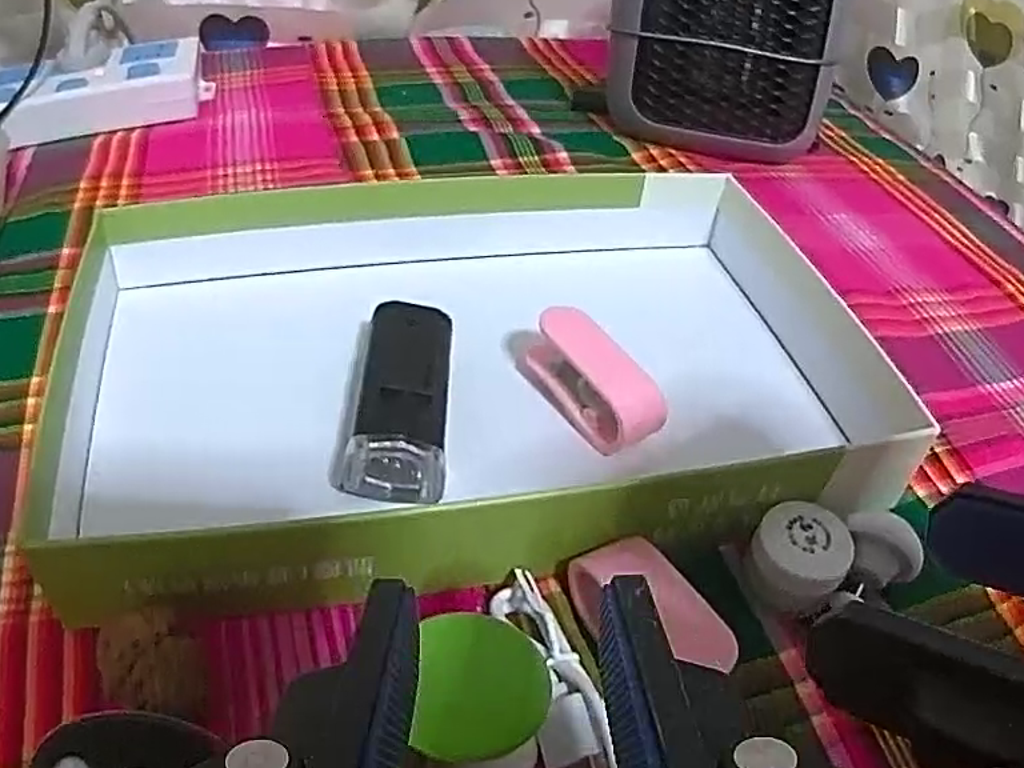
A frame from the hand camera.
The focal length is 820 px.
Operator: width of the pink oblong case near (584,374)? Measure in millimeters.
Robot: I'd estimate 27mm.
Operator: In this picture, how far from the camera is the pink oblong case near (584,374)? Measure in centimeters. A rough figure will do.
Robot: The pink oblong case near (584,374) sits about 24cm away.
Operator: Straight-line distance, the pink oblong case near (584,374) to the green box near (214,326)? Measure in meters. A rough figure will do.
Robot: About 0.13m.
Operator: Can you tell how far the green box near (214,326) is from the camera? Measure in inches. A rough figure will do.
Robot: Maybe 11in.
